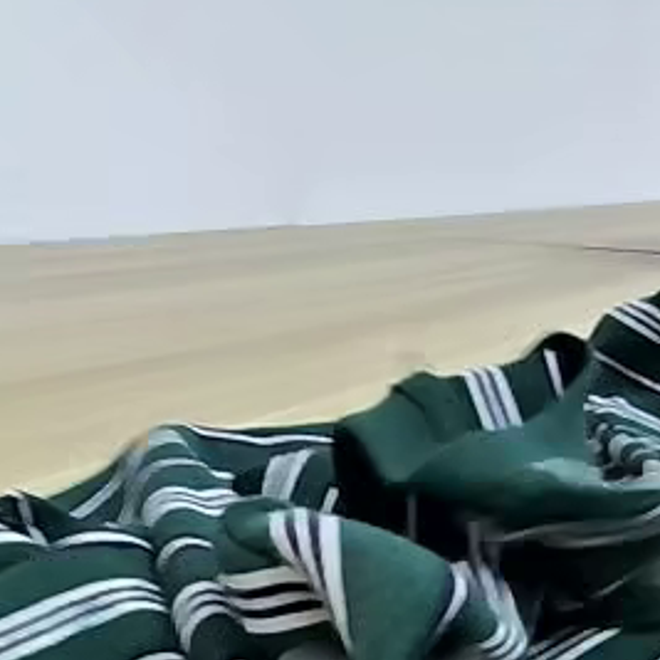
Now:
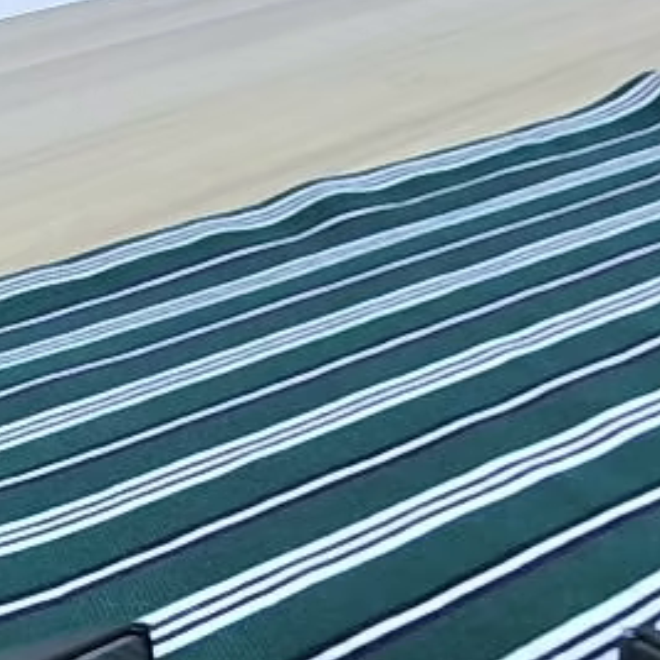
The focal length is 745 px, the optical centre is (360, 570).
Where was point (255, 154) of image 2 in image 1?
[76, 373]
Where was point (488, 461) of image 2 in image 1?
moved
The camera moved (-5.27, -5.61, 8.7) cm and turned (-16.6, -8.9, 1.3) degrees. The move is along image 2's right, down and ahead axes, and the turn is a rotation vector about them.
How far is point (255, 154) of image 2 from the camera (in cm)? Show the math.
In image 1: (76, 373)
Lens distortion: small
With the camera's turn undone = (76, 373) rotated by (16.6, 8.9, -1.3) degrees = (169, 138)
Parallax in x = 169 - 255 = -86 px
Pixels from centre = 169 - 360 = -191 px
Depth = (focal length · move right - pixels from centre · move ahead) / parallax = (745 · (-5.27) - (-191) · 8.7) / (-86) = (-3926.15 - (-1661.7)) / (-86) = -2264.45 / (-86) = 26.3 cm
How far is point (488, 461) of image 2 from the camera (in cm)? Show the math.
In image 1: it moved, so can't triangulate
Depth by eye ≈ 13.8 cm
